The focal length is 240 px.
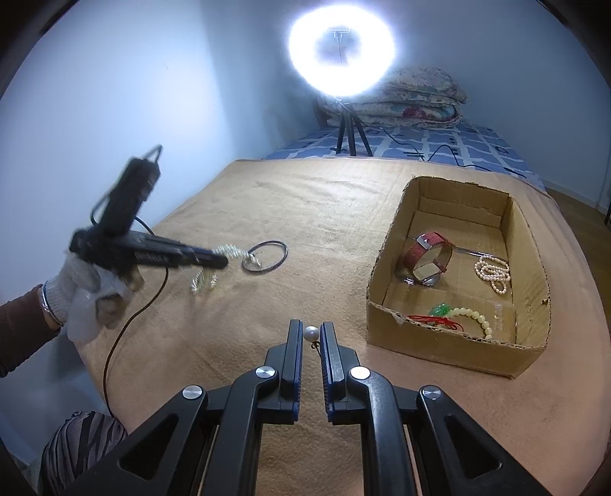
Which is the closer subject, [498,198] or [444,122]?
[498,198]

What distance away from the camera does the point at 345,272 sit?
0.936 ft

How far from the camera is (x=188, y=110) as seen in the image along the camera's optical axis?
530mm

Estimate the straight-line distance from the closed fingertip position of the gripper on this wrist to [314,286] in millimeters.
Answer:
151

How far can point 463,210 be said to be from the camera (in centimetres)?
30.0

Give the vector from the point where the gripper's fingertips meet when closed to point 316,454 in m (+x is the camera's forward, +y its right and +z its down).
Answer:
(0.014, 0.007, 0.115)

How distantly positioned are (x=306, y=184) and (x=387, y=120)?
789 mm

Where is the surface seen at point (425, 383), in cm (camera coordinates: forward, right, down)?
(16.7, 10.4, 10.3)

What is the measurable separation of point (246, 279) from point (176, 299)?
119 millimetres

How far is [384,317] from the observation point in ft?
0.543

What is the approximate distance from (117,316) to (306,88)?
1247 mm

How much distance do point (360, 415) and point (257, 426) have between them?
3.4cm

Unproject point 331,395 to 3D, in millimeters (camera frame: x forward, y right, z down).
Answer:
(72, 9, 45)

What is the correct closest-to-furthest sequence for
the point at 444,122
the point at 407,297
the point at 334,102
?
the point at 407,297, the point at 444,122, the point at 334,102

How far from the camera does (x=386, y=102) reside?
0.886 metres

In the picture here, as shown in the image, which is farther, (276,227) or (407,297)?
(276,227)

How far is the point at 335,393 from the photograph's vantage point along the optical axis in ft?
0.239

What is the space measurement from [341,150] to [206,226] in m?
0.497

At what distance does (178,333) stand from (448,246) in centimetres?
33.7

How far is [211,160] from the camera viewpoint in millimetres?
670

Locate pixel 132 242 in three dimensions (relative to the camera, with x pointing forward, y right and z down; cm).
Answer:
(16.6, -15.4, -2.1)

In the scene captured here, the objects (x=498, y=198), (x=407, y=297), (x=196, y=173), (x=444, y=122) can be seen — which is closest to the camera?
(x=407, y=297)

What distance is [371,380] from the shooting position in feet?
0.242

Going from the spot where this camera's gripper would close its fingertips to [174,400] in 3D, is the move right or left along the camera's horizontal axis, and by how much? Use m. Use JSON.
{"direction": "left", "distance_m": 0.044}

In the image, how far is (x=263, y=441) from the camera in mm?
158

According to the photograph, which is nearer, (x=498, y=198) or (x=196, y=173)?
(x=498, y=198)

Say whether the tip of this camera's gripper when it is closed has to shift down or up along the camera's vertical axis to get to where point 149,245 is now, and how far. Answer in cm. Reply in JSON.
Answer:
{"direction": "up", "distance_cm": 5.5}
